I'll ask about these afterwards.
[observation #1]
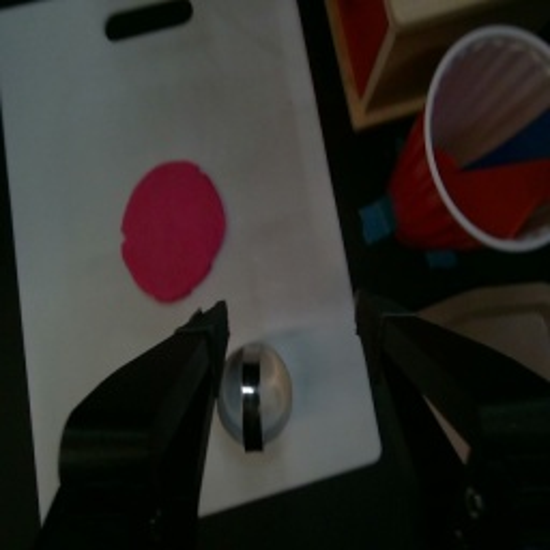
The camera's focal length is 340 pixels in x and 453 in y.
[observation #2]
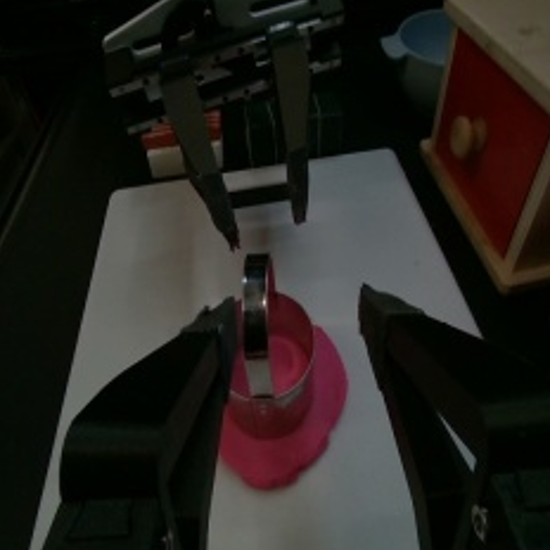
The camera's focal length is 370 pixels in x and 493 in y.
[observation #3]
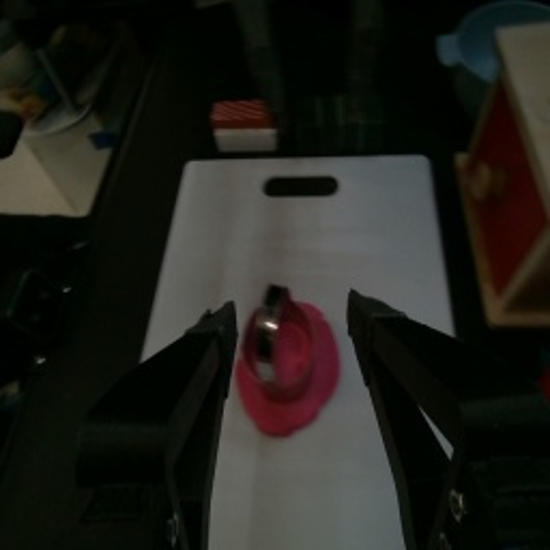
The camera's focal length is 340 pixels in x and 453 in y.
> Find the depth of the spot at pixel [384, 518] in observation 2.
about 19.1 cm
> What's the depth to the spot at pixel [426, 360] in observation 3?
about 8.7 cm
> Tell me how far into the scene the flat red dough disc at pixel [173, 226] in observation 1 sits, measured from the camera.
about 26.9 cm
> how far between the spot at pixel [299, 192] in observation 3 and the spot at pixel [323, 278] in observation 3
about 8.6 cm
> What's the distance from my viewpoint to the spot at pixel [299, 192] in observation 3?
about 36.3 cm
